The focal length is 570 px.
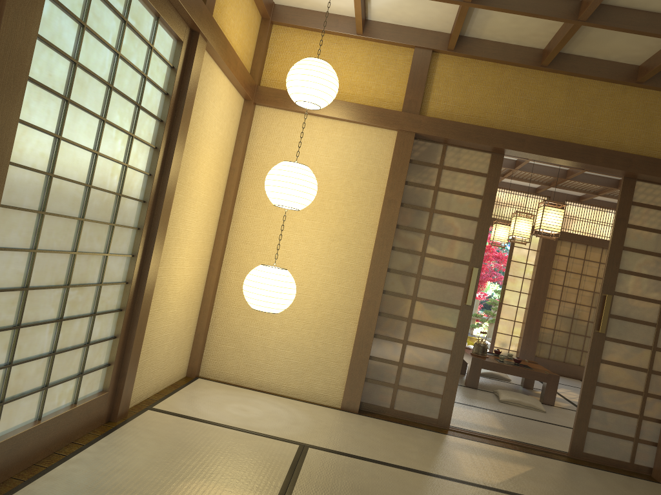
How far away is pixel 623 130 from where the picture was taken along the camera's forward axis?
4.39 meters

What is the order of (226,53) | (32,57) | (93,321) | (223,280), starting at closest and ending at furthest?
(32,57), (93,321), (226,53), (223,280)

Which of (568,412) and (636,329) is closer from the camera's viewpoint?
(636,329)

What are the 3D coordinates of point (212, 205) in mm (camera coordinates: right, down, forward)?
(-880, -316, 4274)

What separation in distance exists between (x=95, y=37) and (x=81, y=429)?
6.10 feet

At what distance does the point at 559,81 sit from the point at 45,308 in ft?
12.9

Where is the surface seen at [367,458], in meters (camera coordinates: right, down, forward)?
(0.22, 1.26, 3.41)

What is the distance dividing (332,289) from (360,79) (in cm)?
169

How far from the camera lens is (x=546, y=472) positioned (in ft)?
12.7

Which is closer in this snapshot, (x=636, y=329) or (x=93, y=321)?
(x=93, y=321)

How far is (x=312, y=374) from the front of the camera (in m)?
4.51

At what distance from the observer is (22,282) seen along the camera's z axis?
85.8 inches

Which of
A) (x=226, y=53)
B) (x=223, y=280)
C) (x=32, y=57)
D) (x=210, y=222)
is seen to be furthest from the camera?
(x=223, y=280)

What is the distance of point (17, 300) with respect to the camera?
2.17m

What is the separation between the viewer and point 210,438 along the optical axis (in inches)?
126

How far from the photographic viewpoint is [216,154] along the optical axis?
4.12 meters

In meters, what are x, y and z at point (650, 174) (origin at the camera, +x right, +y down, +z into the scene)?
(2.40, -0.55, 4.30)

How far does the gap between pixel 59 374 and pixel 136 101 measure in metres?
1.33

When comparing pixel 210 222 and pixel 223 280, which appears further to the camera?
pixel 223 280

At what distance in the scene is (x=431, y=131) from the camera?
175 inches

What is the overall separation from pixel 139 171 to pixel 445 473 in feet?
8.10

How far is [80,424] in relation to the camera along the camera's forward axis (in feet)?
9.29

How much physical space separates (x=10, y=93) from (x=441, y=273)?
345 cm
